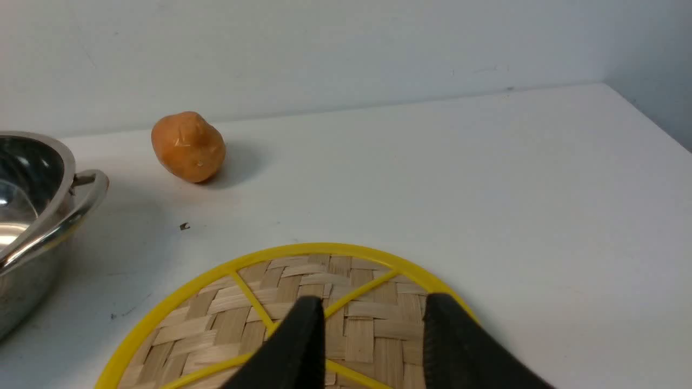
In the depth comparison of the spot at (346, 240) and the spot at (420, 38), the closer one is the spot at (346, 240).
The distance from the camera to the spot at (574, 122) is 0.490 metres.
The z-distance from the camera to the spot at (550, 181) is 0.418 metres.
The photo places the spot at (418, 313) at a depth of 0.290 metres.
